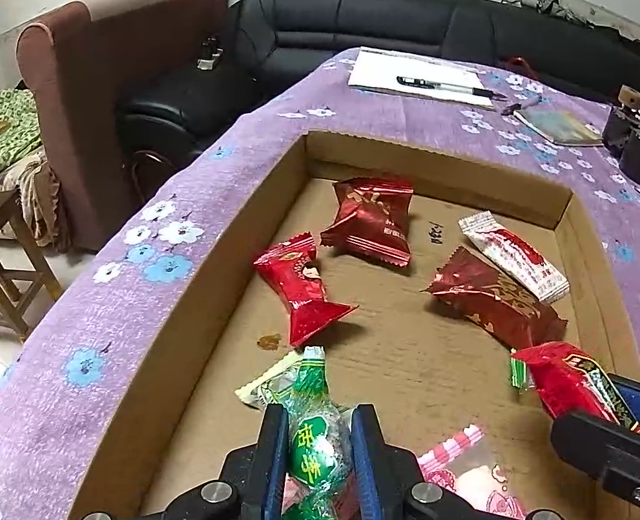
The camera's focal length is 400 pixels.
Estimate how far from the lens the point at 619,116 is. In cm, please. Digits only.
37.9
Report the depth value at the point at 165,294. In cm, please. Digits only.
20.1
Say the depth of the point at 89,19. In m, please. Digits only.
0.858
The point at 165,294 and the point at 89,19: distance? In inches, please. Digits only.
45.3
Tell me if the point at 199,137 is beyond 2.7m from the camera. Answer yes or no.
No.
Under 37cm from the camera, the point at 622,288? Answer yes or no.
Yes.
